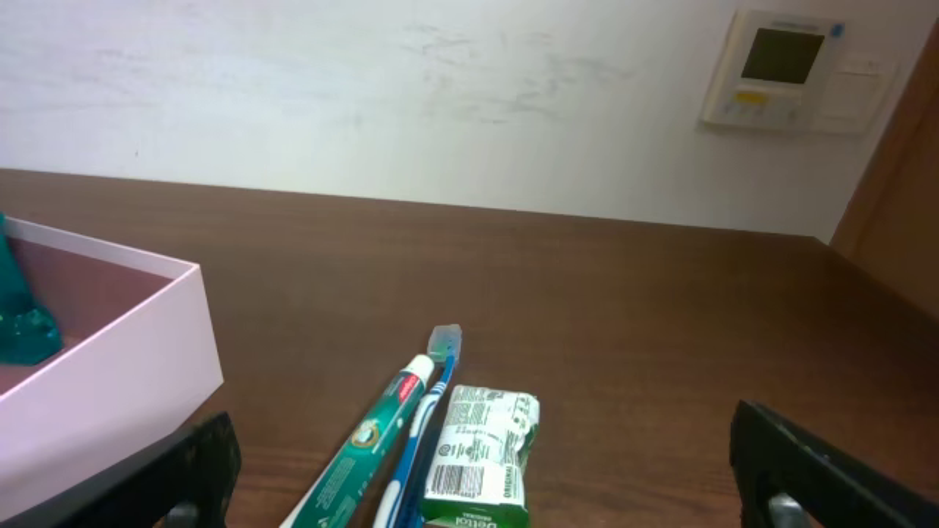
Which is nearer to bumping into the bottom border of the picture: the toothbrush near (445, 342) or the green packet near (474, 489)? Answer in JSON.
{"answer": "the green packet"}
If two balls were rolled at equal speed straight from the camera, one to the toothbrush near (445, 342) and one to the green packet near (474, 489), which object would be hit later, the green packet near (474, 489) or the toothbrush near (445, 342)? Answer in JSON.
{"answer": "the toothbrush"}
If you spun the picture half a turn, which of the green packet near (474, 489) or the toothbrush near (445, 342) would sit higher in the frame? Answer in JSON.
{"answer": "the green packet"}
